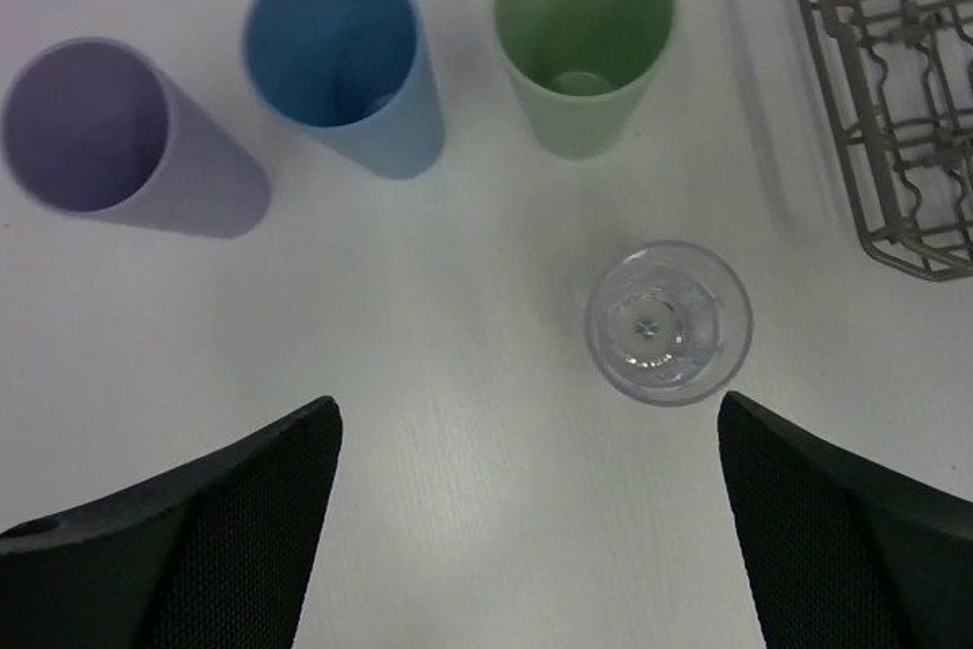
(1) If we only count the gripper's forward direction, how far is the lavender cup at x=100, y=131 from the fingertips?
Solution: The gripper's remaining advance to be level with the lavender cup at x=100, y=131 is 22.5 cm.
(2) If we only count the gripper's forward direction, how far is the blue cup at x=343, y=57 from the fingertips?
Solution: The gripper's remaining advance to be level with the blue cup at x=343, y=57 is 27.2 cm.
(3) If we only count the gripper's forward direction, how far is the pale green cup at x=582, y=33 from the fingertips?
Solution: The gripper's remaining advance to be level with the pale green cup at x=582, y=33 is 28.3 cm.
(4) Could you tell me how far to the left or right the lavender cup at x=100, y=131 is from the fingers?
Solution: The side-to-side move that centers the gripper on the lavender cup at x=100, y=131 is 23.5 cm to the left.
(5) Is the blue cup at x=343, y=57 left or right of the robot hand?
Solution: In this image, the blue cup at x=343, y=57 sits on the gripper's left.
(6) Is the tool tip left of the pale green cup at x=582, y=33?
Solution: yes
